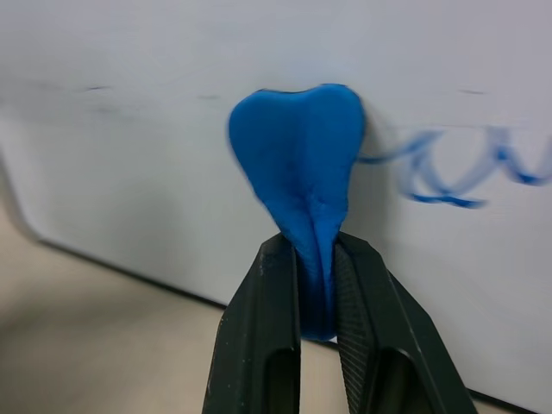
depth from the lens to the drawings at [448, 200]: 9.8 centimetres
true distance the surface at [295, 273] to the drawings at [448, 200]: 5.5 centimetres
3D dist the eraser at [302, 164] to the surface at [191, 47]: 5.1 centimetres
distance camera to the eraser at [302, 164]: 8.8 centimetres
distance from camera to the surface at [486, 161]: 9.1 centimetres
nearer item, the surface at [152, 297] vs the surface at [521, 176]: The surface at [521, 176]
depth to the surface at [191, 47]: 10.2 centimetres
